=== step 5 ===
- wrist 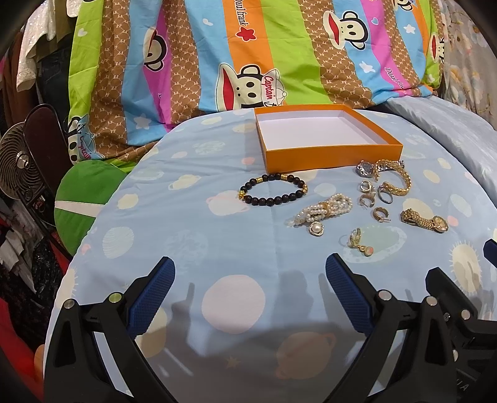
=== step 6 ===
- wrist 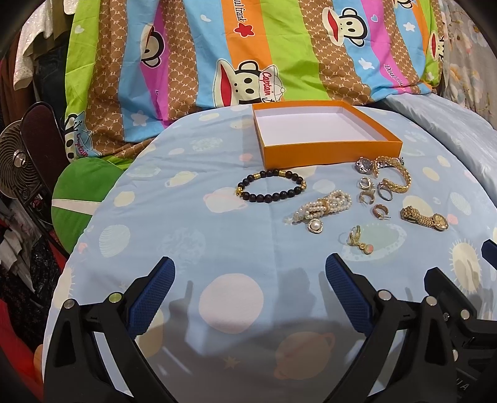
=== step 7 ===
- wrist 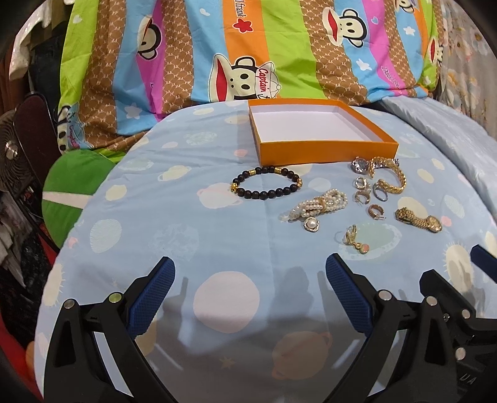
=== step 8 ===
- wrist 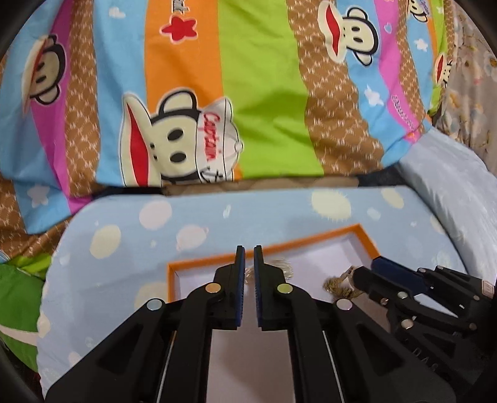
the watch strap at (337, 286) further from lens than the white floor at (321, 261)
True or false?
False

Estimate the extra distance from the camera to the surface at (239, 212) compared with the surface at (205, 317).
17.6cm

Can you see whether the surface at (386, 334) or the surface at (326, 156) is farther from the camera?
The surface at (326, 156)

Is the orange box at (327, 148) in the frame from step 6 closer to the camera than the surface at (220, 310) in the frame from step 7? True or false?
False

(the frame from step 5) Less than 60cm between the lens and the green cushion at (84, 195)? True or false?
True

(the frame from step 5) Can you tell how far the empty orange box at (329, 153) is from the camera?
21.0cm

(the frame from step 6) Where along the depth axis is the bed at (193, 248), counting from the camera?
16.1cm

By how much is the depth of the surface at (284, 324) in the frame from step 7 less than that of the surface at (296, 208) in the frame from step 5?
8.3cm

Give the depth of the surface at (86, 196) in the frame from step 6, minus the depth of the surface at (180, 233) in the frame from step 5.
17.2cm

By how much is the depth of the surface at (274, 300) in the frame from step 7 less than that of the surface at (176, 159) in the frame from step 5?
18.3cm

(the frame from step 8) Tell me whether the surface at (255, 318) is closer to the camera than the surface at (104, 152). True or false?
True

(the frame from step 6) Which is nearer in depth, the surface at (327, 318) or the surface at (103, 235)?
The surface at (327, 318)

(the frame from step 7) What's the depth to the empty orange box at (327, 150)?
21.0cm

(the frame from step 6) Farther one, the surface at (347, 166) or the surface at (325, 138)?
The surface at (325, 138)

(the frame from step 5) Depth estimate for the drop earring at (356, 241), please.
14.4cm

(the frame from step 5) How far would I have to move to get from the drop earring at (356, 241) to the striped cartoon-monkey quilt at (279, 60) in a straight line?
57.7cm

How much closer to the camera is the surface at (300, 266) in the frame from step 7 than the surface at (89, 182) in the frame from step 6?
22.6cm

